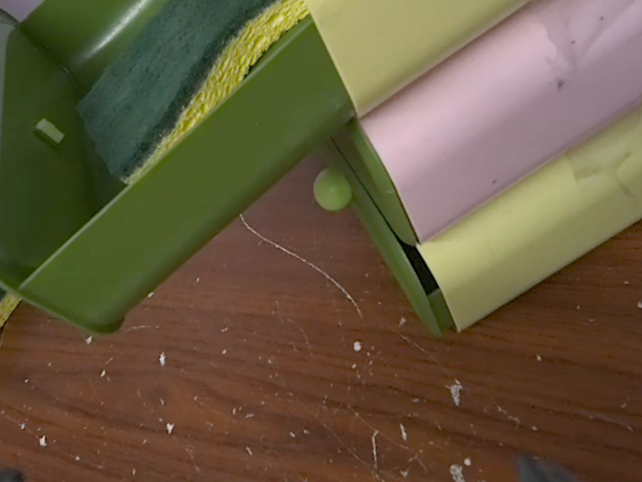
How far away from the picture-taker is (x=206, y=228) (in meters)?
0.196

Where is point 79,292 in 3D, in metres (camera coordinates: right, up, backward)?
(-0.082, -0.016, -0.190)

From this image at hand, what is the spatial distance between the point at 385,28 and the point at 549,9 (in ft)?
0.218

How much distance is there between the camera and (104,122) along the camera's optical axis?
29.0cm

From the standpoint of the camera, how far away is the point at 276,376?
0.357 m

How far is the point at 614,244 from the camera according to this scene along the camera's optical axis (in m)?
0.336

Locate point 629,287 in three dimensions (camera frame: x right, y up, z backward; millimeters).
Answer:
(151, -19, -322)

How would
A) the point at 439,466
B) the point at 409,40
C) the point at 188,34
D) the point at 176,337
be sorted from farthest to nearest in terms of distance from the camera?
1. the point at 176,337
2. the point at 439,466
3. the point at 188,34
4. the point at 409,40

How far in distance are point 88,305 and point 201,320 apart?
208 millimetres

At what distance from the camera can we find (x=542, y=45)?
208mm

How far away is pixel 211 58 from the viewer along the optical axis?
0.829 ft

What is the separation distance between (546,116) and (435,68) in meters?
0.051

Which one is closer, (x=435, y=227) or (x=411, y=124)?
(x=411, y=124)

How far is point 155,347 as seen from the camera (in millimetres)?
399

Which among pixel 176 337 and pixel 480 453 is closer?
pixel 480 453

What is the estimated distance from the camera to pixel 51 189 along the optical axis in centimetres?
23.5

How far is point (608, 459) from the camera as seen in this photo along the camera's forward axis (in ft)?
0.934

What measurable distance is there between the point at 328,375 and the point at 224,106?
0.207 meters

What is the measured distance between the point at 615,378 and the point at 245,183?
8.15 inches

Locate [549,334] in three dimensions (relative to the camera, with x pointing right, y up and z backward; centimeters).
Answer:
(11.2, -4.1, -32.1)

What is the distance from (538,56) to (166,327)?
11.58 inches

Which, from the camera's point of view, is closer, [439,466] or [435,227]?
[435,227]

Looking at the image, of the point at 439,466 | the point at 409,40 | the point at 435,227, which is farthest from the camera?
the point at 439,466
